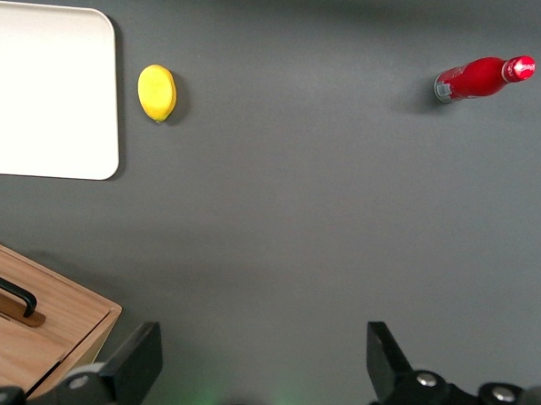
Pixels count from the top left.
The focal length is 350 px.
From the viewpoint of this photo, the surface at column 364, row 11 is 56.6 cm away.
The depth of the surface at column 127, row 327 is 67.5 cm.
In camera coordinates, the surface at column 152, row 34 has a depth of 57.3 cm.
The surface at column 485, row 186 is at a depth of 62.1 cm.
